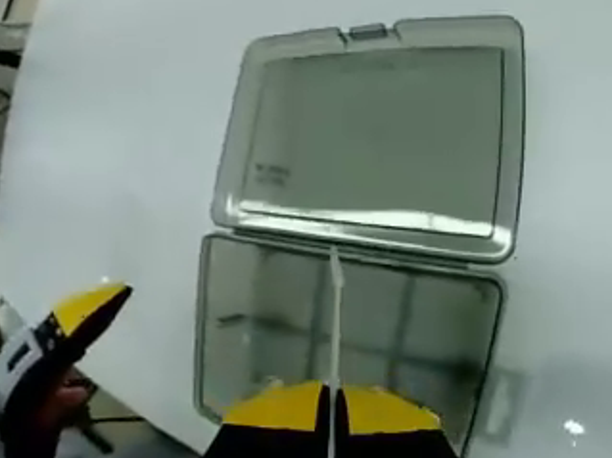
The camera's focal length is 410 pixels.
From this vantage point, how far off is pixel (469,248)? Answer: 15.9 cm
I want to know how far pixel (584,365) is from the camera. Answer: 16.1 cm
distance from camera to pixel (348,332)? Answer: 22.7 cm
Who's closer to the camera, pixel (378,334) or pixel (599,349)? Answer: Pixel (599,349)
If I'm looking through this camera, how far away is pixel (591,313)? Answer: 16.1 cm
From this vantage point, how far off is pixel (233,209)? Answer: 23.0 cm
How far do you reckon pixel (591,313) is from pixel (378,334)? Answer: 11.5 cm
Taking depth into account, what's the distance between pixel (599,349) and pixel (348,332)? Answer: 13.9 cm
